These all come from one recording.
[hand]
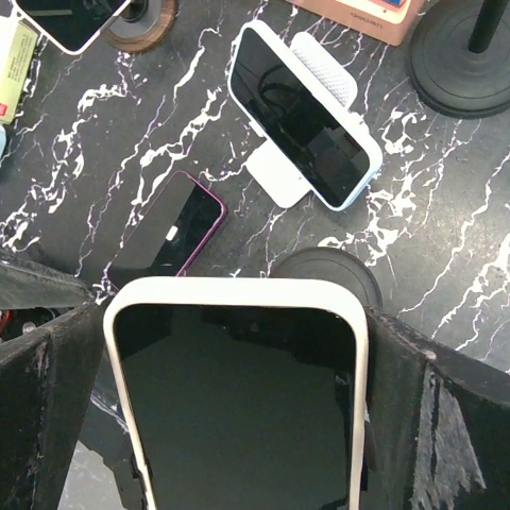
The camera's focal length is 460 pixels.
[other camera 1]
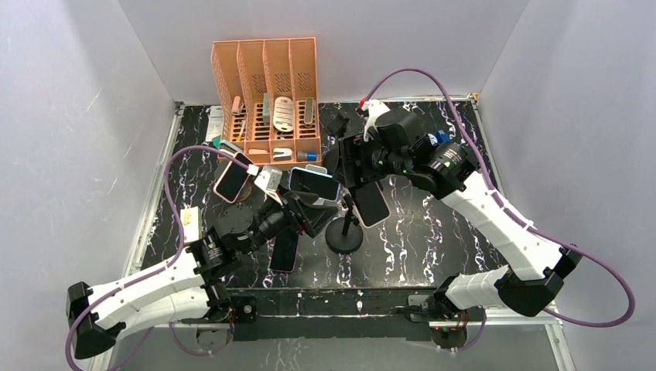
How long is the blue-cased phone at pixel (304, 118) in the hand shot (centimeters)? Looks like 15.2 centimetres.
